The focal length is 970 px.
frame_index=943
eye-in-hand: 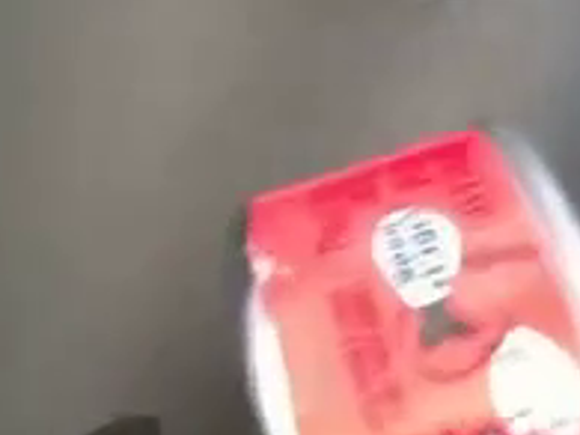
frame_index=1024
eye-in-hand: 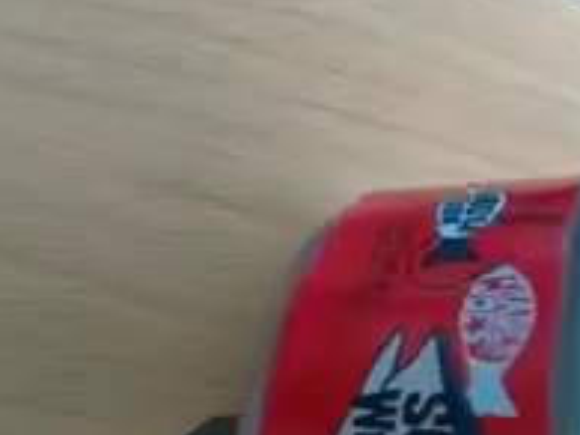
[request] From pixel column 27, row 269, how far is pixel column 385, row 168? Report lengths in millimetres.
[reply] roughly 58 mm
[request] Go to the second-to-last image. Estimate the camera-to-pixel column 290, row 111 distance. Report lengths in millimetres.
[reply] 175 mm from the camera.
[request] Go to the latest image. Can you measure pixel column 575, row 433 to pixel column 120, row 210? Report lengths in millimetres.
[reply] Roughly 76 mm in a straight line.
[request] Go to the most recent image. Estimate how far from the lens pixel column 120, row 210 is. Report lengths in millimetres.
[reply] Depth: 134 mm.
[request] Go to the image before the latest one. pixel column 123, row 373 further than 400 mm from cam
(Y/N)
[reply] N
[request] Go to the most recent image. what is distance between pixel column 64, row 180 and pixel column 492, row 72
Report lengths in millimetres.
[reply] I get 76 mm.
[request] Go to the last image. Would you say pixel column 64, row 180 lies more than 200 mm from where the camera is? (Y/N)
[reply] N
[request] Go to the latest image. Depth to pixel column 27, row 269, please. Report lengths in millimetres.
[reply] It's roughly 128 mm from the lens.
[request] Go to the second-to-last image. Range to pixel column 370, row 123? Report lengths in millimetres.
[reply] Roughly 174 mm.
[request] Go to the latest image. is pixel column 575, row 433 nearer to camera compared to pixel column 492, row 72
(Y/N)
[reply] Y
